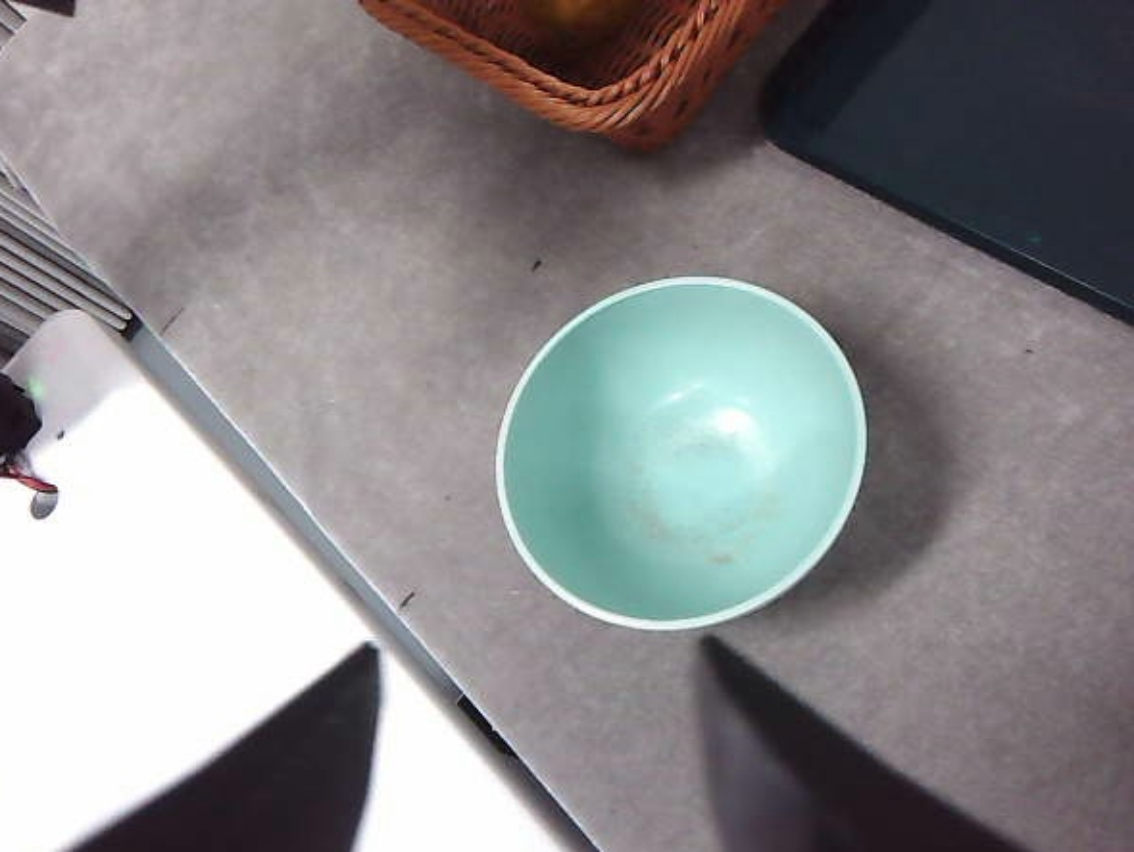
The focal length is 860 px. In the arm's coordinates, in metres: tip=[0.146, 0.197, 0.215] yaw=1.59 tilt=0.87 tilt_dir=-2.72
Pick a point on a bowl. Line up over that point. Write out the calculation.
Bowl: at (683, 433)
Where the gripper would land: (779, 766)
Gap right in the picture ≈ -0.023 m
Gap up in the picture ≈ 0.120 m
Picture right, in the arm's axes = (cos(yaw), sin(yaw)) = (cos(1.59), sin(1.59)) = (-0.019, 1.000)
Picture up, in the arm's axes = (-sin(yaw), cos(yaw)) = (-1.000, -0.019)
Move = gap right × picture right + gap up × picture up = -0.023 × (-0.019, 1.000) + 0.120 × (-1.000, -0.019) = (-0.120, -0.025) m
New position = tip + move = (0.146, 0.197) + (-0.120, -0.025) = (0.026, 0.172) m
Length of the move = √((-0.120)² + (-0.025)²) = 0.123 m
Lined up to begin with (within 0.02 m)? 0.123 ≥ 0.02, so no
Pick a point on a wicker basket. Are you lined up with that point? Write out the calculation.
Wicker basket: at (637, 87)
Where the gripper would land: (779, 766)
Gap right in the picture ≈ -0.017 m
Gap up in the picture ≈ 0.231 m
Picture right, in the arm's axes = (cos(yaw), sin(yaw)) = (cos(1.59), sin(1.59)) = (-0.019, 1.000)
Picture up, in the arm's axes = (-sin(yaw), cos(yaw)) = (-1.000, -0.019)
Move = gap right × picture right + gap up × picture up = -0.017 × (-0.019, 1.000) + 0.231 × (-1.000, -0.019) = (-0.231, -0.021) m
New position = tip + move = (0.146, 0.197) + (-0.231, -0.021) = (-0.085, 0.176) m
Length of the move = √((-0.231)² + (-0.021)²) = 0.232 m
Lined up (within 0.02 m)? 0.232 ≥ 0.02, so no
